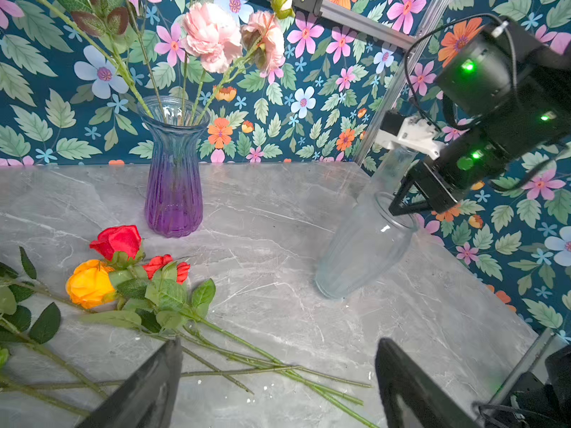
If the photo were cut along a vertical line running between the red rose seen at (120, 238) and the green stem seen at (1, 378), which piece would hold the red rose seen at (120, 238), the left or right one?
right

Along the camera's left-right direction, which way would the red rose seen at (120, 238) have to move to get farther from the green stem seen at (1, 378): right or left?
right

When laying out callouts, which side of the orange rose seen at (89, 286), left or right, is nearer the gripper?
right

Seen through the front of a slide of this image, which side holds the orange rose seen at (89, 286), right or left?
left

